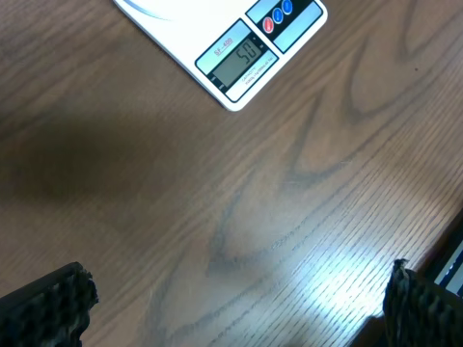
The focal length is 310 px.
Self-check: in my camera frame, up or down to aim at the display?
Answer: Up
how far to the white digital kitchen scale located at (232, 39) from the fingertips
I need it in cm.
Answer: 26.8 cm
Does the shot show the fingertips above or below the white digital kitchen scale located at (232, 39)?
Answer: Below
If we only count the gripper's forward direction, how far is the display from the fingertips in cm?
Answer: 25.7 cm
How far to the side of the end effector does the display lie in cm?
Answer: Right by 0.3 cm
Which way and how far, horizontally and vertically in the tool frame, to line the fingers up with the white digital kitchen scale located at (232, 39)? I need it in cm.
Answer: Left by 0.9 cm and up by 5.6 cm
